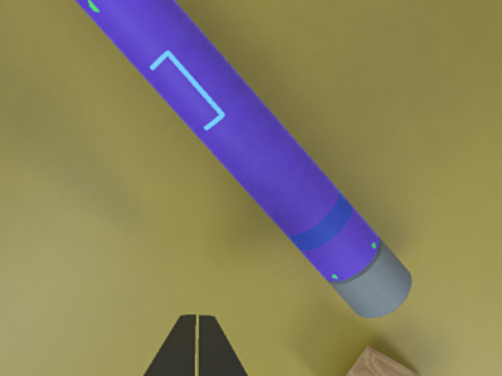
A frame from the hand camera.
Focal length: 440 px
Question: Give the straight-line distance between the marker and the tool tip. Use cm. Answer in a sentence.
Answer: It's 4.9 cm.

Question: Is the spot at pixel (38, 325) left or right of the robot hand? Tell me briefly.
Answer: left

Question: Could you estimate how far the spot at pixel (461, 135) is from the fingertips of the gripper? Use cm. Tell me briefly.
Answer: roughly 7.9 cm

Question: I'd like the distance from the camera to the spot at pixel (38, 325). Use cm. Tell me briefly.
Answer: 11.7 cm.

